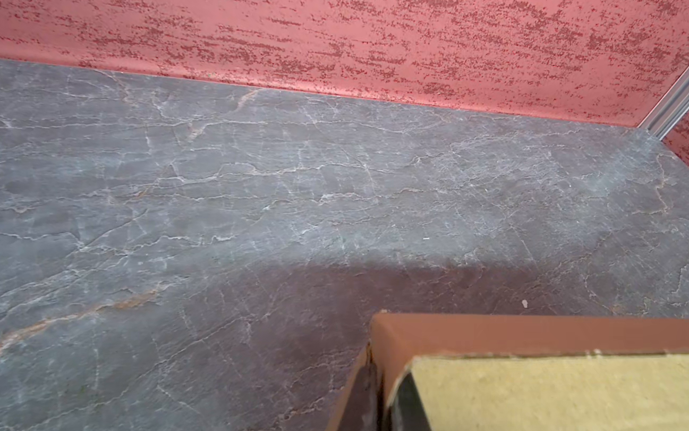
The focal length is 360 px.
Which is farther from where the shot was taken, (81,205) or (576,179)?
(576,179)

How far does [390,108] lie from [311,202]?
195 mm

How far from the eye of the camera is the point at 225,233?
29.4 centimetres

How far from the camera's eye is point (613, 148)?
1.670ft

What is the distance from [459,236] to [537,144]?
23.6cm

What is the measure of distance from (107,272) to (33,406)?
74 millimetres

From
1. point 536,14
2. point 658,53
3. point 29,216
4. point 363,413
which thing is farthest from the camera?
point 658,53

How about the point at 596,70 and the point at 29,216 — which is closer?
the point at 29,216

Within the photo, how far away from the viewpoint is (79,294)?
248 millimetres

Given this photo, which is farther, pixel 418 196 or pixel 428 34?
pixel 428 34

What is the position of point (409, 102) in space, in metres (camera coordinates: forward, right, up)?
(0.507, 0.097, 0.155)

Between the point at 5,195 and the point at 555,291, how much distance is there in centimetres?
44.0

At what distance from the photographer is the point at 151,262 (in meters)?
0.269

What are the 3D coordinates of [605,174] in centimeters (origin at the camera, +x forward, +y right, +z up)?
(46.1, 36.6, 5.4)

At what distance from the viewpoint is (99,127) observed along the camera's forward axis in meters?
0.339

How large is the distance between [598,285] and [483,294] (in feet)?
0.439

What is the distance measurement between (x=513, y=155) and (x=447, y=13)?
189 millimetres

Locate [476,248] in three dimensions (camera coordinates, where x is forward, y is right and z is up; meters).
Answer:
(0.331, 0.126, -0.029)

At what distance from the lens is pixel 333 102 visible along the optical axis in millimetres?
436

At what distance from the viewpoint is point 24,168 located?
0.299 metres

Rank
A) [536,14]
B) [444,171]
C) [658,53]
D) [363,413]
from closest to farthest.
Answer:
[363,413] < [444,171] < [536,14] < [658,53]

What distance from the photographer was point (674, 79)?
555mm

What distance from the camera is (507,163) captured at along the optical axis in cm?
42.9
